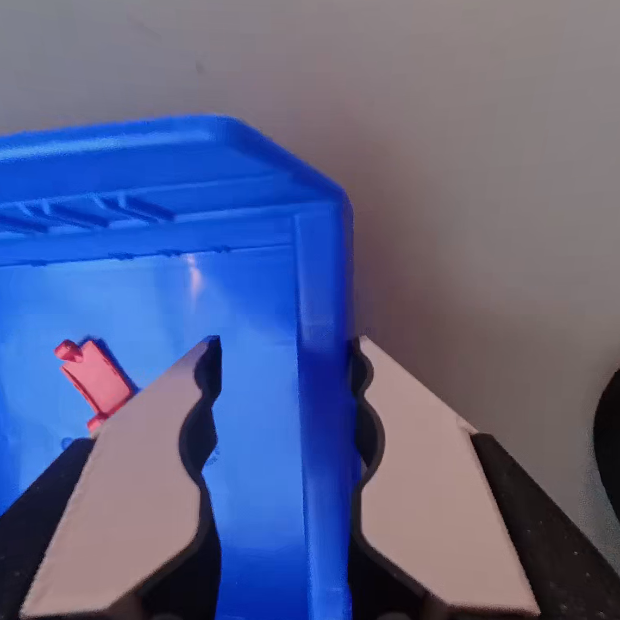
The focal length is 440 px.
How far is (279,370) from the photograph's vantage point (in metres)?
0.190

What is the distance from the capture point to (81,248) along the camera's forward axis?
184 mm

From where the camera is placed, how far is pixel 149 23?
19.7cm

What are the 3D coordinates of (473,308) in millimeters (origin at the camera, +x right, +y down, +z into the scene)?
(63, 3, 177)

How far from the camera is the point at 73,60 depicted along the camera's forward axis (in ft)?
0.671

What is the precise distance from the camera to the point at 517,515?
72 mm

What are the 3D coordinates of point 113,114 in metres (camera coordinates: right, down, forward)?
(-0.084, -0.078, 0.202)

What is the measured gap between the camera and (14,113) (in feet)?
0.693

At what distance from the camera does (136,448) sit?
0.085 m

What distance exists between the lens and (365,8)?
0.595 ft

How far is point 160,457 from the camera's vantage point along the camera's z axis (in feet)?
0.271

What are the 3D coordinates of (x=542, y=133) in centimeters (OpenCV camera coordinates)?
(8.1, -5.8, 17.1)
